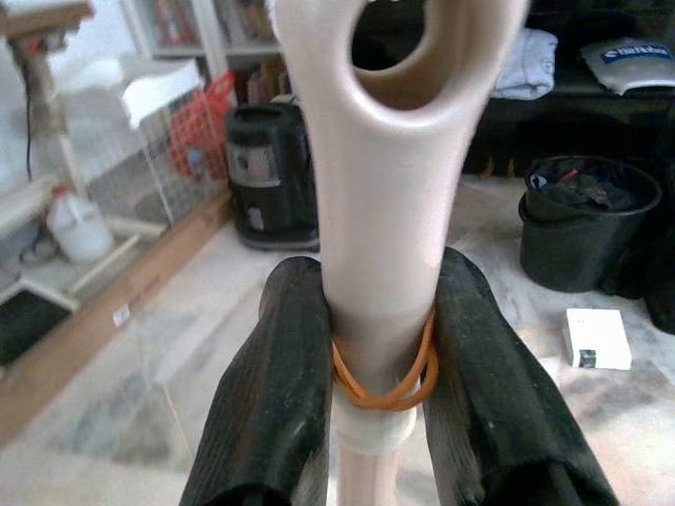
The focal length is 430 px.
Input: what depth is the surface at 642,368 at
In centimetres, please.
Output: 92.8 cm.
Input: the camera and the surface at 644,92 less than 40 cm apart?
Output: No.
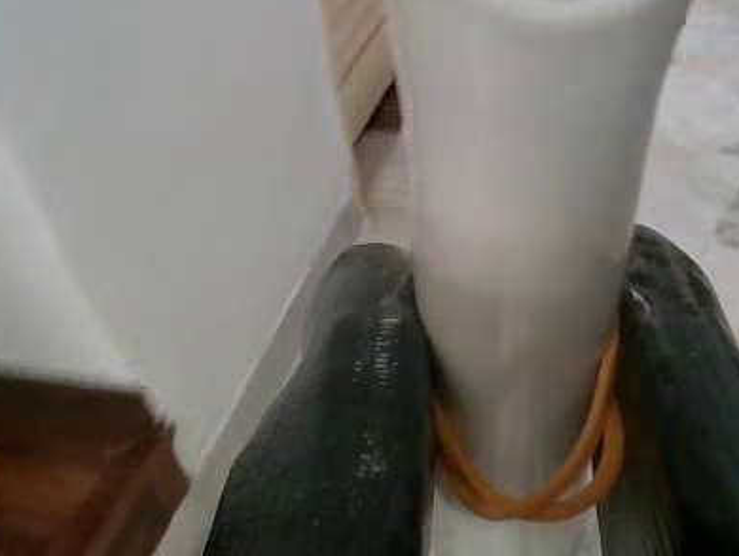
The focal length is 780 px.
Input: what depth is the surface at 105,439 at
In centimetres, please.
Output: 84.7 cm.
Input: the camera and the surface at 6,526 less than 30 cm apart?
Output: No.
